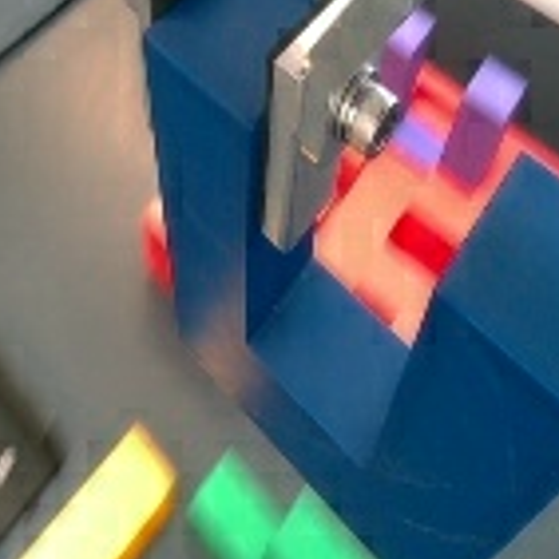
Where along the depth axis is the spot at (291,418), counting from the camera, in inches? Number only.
6.9
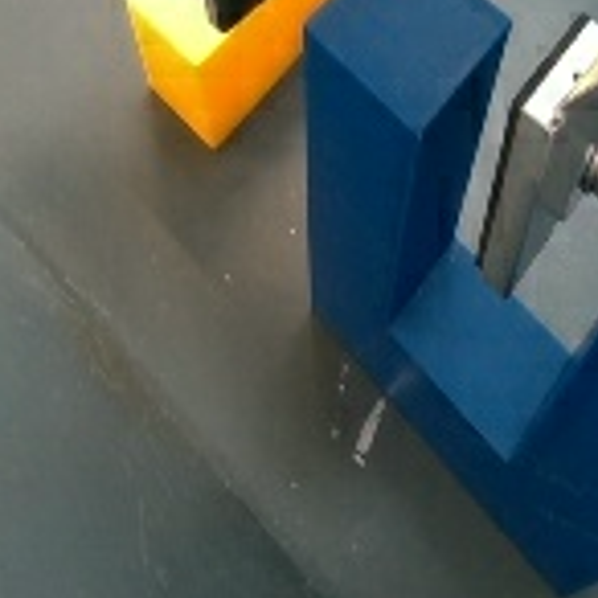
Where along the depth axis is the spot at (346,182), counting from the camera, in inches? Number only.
5.7
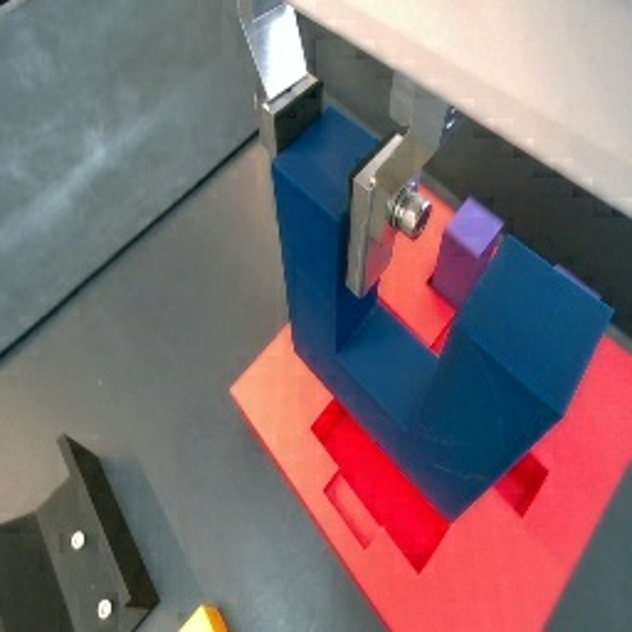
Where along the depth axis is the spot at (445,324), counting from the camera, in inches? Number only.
12.3
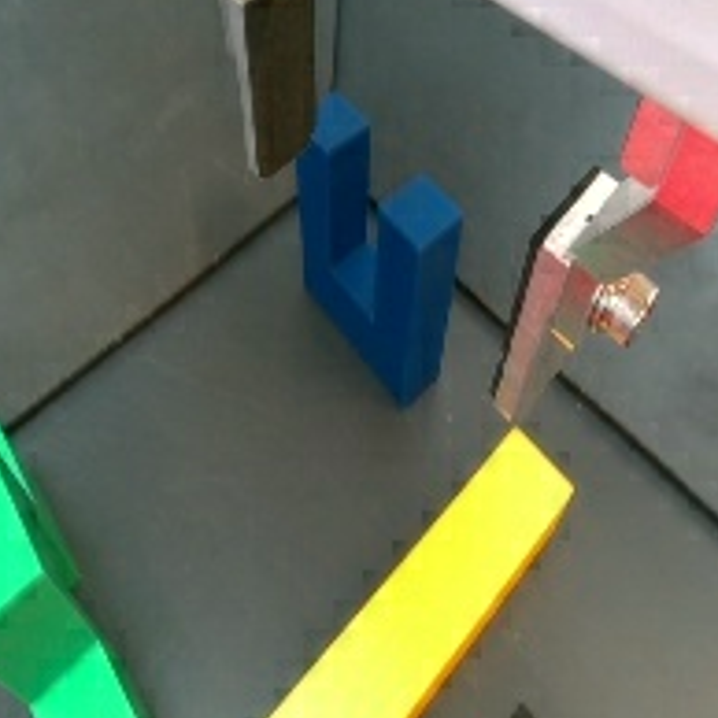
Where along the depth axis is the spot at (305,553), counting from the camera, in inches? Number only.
12.0
